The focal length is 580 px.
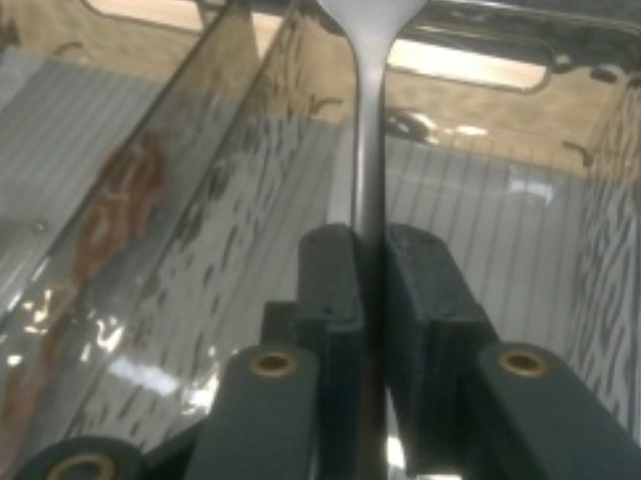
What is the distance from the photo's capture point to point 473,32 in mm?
266

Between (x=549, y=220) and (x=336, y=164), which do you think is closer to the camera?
(x=549, y=220)

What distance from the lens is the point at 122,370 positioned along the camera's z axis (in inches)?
9.57

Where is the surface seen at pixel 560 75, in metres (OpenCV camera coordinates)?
(0.112, -0.077, 0.266)

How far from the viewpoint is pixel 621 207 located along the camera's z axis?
21.6cm

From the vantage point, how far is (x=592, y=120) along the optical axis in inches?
10.96

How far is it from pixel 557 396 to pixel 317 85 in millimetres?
268

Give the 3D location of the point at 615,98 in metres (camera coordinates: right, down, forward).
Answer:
(0.136, -0.065, 0.263)

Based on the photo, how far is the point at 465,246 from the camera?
0.897 feet

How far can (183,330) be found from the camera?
0.225 metres

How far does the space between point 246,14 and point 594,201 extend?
0.188 metres

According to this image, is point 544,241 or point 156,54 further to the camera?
point 156,54

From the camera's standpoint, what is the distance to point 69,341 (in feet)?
0.725

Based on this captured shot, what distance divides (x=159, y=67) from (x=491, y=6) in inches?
7.67

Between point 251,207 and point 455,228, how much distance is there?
0.322 ft

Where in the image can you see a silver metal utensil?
[370, 75]

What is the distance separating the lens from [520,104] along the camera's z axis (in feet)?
0.937

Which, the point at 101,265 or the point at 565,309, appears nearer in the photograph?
the point at 101,265
